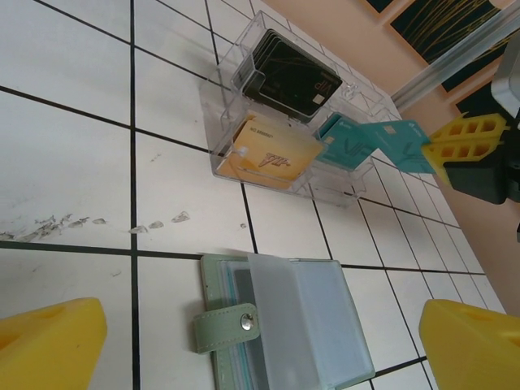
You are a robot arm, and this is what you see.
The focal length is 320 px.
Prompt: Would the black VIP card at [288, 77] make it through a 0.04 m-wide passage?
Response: No

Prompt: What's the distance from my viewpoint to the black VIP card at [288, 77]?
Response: 0.278 m

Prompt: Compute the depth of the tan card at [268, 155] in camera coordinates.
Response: 0.289 m

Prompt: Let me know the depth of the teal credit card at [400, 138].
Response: 0.281 m

